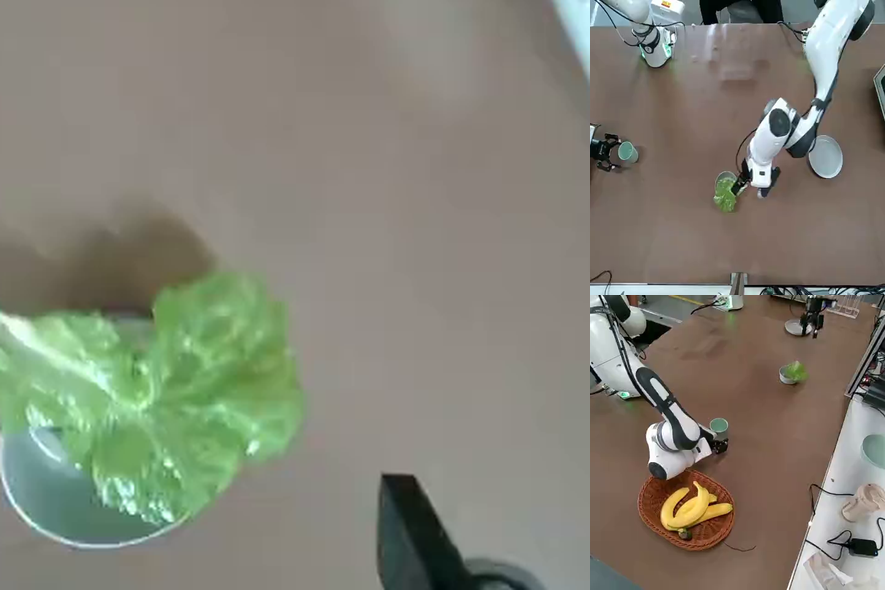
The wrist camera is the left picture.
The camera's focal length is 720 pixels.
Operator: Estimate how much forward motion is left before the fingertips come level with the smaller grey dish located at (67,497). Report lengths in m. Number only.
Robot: 0.195
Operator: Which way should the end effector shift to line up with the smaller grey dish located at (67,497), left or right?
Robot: left
